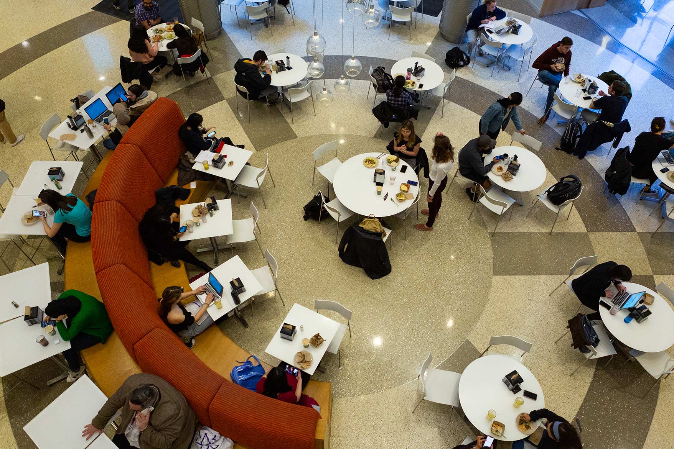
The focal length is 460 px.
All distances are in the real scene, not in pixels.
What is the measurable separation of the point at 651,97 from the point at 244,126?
8.68 metres

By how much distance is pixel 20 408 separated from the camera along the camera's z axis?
226 inches

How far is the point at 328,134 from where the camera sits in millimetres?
8903

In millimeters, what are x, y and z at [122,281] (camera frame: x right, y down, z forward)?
(-2579, 679, 5628)

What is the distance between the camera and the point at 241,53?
10637 mm

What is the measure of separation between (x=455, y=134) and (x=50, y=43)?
9.55 meters

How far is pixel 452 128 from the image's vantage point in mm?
8993

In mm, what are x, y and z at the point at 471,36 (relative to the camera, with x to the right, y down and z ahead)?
(3018, -4219, 10151)

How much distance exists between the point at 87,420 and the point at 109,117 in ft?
17.1

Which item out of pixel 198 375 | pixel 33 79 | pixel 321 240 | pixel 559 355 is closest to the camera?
pixel 198 375

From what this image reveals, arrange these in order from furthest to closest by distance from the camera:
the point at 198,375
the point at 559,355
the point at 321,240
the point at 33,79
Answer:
the point at 33,79
the point at 321,240
the point at 559,355
the point at 198,375

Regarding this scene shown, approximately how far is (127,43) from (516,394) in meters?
10.5

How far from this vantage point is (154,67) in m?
9.55

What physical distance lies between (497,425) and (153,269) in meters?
4.92

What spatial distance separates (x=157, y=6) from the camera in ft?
35.2

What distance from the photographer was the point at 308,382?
5761 mm

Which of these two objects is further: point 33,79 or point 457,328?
point 33,79

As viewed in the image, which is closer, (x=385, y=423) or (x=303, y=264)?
(x=385, y=423)

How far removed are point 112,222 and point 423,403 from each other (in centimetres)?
460

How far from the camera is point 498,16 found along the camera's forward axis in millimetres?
10024

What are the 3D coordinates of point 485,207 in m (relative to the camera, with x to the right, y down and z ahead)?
(2.51, -0.30, 7.69)

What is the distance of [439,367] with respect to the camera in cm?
607

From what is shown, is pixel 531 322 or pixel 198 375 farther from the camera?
pixel 531 322
